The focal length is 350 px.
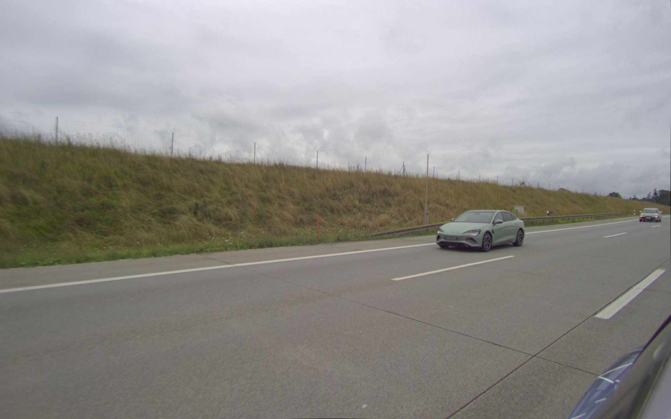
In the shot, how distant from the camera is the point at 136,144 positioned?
722 inches

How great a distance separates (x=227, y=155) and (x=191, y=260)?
41.3 ft

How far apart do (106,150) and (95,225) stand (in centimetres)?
532

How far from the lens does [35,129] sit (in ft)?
49.8

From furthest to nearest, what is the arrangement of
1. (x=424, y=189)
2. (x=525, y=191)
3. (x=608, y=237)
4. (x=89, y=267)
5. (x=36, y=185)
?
(x=525, y=191) → (x=424, y=189) → (x=608, y=237) → (x=36, y=185) → (x=89, y=267)

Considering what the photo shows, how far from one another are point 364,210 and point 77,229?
15.8 metres

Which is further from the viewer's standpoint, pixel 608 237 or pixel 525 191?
pixel 525 191

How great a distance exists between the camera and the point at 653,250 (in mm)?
12531

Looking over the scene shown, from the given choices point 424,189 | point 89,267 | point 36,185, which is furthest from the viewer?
point 424,189

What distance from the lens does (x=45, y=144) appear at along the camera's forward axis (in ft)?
51.1

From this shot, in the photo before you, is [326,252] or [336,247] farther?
[336,247]

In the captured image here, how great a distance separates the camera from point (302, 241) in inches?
587

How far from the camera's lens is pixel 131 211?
14571mm

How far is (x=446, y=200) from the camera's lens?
31294mm

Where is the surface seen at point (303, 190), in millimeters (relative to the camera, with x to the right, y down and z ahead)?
(-1743, -894, 21866)

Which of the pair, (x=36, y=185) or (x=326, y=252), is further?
(x=36, y=185)

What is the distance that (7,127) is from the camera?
49.3 feet

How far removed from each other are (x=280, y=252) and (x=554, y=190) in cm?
6043

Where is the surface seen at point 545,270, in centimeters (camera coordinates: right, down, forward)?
(518, 150, 838)

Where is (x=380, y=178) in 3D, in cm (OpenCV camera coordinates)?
(406, -209, 2836)

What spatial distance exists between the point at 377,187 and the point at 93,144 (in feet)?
59.5

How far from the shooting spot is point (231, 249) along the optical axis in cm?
1272

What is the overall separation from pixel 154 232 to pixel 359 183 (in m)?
15.3
